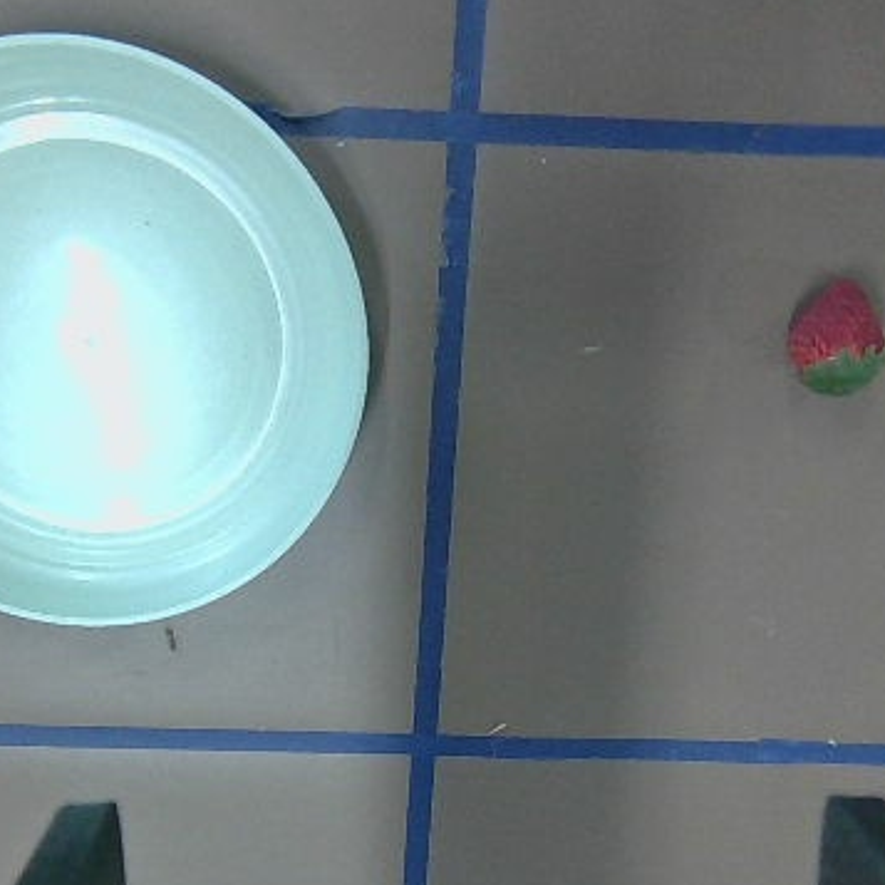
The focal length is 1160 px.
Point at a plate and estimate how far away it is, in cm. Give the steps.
Pixel: (73, 323)
Edge pixels: (69, 35), (69, 623)
Span in pixels = 623 - 35 = 588 px
True span ~ 19.6 cm
Depth = focal length * true span / span in pixels = 1160 * 19.6 / 588 = 38.7 cm
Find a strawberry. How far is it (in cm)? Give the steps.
Pixel: (839, 335)
Edge pixels: (818, 295), (854, 390)
Span in pixels = sqrt((854 - 818)**2 + (390 - 295)**2) = 102 px
True span ~ 3.7 cm
Depth = focal length * true span / span in pixels = 1160 * 3.7 / 102 = 42.1 cm
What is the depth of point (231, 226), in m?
0.389
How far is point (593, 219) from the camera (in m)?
0.399
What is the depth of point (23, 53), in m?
0.355
